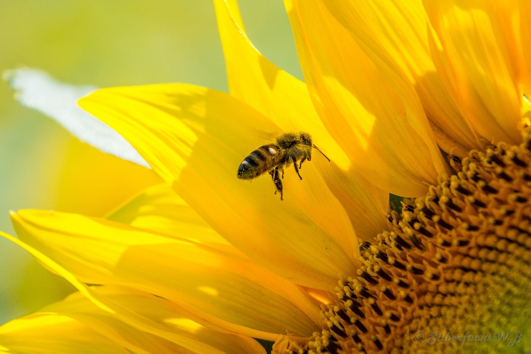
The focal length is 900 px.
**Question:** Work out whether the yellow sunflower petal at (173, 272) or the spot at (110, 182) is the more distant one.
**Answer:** the spot at (110, 182)

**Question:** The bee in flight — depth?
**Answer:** 5.9 inches

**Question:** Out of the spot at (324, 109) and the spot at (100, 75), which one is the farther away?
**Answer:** the spot at (100, 75)

